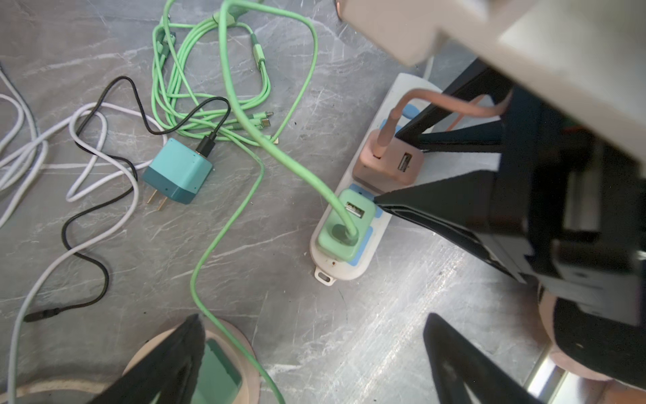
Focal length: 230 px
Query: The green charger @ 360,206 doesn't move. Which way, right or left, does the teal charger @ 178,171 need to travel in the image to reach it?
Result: right
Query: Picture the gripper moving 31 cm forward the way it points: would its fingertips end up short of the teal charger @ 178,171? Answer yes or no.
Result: no
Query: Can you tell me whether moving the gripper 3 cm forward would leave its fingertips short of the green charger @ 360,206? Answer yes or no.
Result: yes
